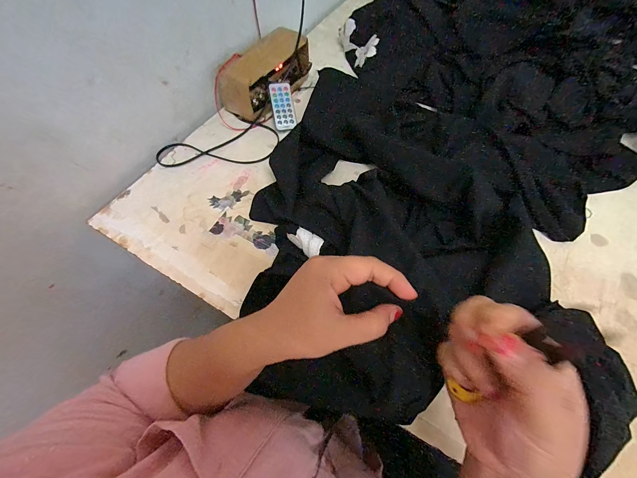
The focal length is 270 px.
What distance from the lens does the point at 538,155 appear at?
42.2 centimetres

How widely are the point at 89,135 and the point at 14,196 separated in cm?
11.2

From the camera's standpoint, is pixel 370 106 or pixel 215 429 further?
pixel 370 106

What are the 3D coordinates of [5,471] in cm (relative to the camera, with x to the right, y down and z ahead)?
(-17.3, 12.8, 14.9)

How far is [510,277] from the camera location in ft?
1.029

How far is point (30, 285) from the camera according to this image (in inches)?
15.32

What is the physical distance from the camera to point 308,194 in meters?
0.381

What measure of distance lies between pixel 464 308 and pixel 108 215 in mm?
477

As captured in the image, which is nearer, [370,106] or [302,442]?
[302,442]

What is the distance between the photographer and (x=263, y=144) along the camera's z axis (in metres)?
0.480

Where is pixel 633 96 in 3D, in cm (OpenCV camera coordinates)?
(55.3, -25.0, 47.5)

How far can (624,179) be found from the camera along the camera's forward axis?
43.4 centimetres

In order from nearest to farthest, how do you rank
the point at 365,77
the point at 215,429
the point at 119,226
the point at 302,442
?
the point at 215,429 → the point at 302,442 → the point at 119,226 → the point at 365,77

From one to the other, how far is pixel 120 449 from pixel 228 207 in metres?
0.305

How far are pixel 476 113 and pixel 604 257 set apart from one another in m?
0.290

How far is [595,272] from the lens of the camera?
0.373 m

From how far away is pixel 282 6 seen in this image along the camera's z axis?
547mm

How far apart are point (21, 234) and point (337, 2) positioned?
2.756 feet

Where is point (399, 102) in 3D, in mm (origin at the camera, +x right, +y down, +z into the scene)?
(155, -260, 515)

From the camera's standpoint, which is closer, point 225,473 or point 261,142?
point 225,473

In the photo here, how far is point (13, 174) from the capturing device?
312 mm

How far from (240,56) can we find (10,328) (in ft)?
1.805

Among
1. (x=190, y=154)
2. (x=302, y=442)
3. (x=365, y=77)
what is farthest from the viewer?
(x=365, y=77)
